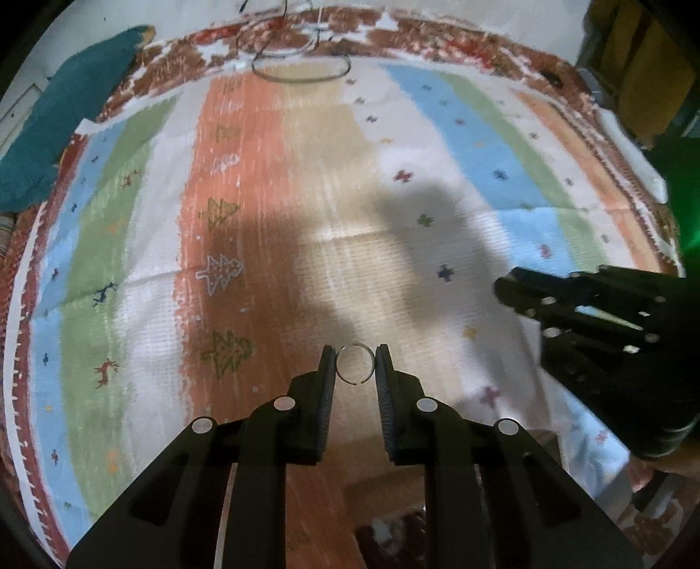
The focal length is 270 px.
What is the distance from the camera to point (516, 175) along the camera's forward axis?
29.3 cm

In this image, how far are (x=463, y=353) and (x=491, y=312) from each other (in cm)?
4.8

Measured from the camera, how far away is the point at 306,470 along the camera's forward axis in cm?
15.2

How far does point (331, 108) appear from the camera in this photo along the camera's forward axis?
303 millimetres

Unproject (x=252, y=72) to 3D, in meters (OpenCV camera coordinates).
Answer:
(-0.181, -0.383, 0.337)

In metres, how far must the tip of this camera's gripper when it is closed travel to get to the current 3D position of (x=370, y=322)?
0.073

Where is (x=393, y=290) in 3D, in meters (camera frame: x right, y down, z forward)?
(0.031, 0.001, 0.214)

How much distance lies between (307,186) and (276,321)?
5.31 inches

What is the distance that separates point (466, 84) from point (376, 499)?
668 mm

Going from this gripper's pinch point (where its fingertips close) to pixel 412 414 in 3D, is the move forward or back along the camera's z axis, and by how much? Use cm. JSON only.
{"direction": "back", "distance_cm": 5.6}

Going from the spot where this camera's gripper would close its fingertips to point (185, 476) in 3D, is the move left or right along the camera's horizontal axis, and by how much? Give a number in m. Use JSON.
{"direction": "left", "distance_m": 0.040}

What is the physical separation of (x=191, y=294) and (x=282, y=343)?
8.8 centimetres

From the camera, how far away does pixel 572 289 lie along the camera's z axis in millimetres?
119

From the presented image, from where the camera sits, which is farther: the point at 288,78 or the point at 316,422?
the point at 288,78

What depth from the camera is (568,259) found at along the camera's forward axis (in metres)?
0.251

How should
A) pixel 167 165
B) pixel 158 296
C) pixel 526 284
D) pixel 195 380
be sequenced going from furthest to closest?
pixel 167 165, pixel 158 296, pixel 195 380, pixel 526 284

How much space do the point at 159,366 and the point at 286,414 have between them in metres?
0.165

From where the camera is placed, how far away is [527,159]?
0.319 meters

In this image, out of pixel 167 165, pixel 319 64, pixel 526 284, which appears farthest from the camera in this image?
pixel 319 64

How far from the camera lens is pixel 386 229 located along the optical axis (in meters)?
0.236

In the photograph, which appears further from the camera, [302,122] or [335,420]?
[302,122]

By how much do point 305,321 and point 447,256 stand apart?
13.6cm

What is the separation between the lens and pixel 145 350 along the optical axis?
6.61 inches

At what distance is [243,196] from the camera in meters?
0.234

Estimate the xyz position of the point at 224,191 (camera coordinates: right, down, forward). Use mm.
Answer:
(-130, -97, 234)

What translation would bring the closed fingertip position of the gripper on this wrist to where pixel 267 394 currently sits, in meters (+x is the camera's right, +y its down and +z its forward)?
(-0.061, 0.038, 0.040)

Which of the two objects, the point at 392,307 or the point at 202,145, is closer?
the point at 392,307
